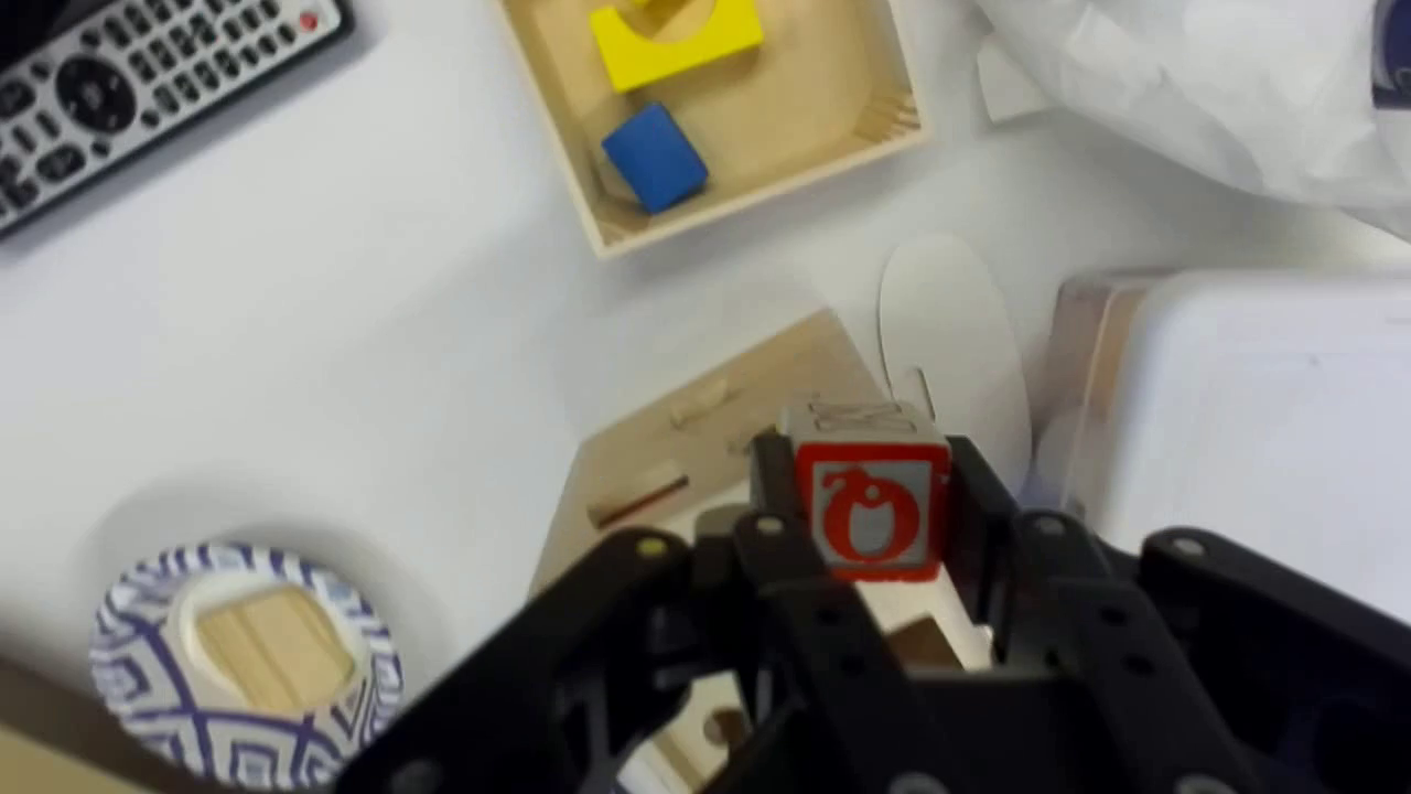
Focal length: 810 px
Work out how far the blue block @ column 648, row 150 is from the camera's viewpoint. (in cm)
31.4

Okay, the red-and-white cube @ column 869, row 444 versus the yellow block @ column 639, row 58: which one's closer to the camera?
red-and-white cube

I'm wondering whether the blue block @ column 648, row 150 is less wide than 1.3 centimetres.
no

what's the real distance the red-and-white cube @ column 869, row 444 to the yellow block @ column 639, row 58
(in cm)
19.7

